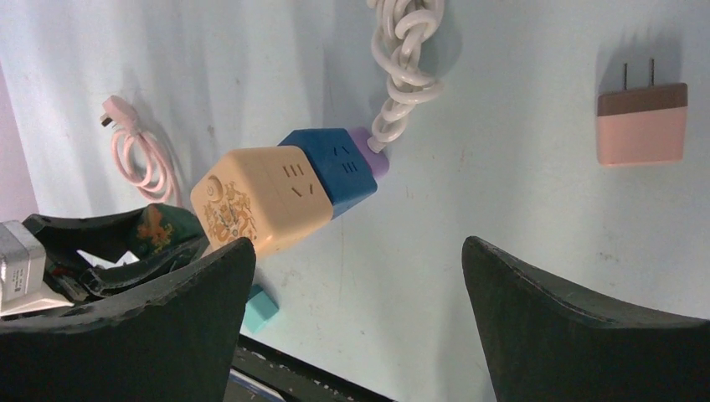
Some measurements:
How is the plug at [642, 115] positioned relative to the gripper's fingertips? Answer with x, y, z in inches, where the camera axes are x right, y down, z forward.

(6.5, -2.7, 2.2)

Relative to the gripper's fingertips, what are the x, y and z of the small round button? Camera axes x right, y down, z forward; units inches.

(-3.2, -1.1, 2.1)

